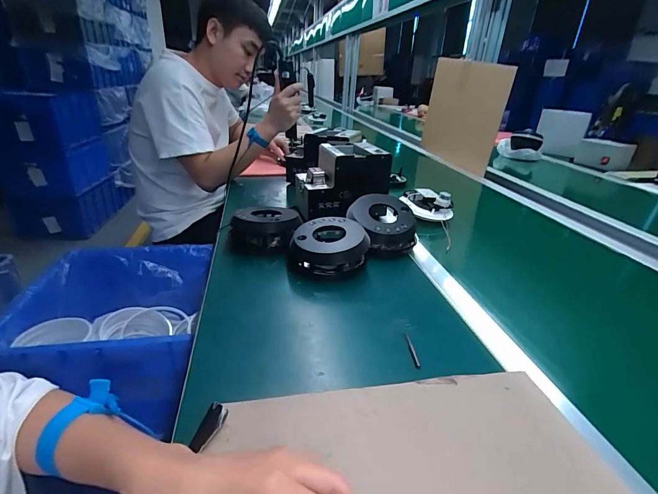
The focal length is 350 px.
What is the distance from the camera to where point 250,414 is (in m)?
0.329

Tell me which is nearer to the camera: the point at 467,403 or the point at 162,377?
the point at 467,403

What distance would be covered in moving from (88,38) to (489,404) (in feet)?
8.350

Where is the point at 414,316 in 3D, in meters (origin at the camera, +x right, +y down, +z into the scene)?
(0.116, 0.094, 0.474)

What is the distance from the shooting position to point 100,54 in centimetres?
209.7

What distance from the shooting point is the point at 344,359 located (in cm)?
40.0

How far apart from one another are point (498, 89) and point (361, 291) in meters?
1.046

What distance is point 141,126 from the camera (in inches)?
37.08

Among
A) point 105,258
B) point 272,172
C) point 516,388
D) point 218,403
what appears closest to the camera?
point 218,403

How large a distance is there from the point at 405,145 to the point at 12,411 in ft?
6.225

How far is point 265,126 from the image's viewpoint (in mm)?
1062

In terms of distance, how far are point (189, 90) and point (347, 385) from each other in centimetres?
84.6

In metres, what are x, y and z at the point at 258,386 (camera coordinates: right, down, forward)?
(-0.073, 0.144, 0.363)

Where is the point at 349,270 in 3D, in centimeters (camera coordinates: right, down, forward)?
(3.2, 3.7, 55.8)

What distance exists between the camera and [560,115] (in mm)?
1556

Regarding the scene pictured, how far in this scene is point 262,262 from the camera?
594mm

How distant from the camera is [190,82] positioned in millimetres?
922

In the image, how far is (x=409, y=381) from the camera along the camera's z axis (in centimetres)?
37.6

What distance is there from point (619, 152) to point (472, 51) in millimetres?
691

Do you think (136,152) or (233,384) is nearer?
(233,384)

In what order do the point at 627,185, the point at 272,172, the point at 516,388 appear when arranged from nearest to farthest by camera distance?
the point at 516,388
the point at 272,172
the point at 627,185

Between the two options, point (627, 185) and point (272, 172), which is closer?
point (272, 172)

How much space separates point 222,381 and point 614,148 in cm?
166.0
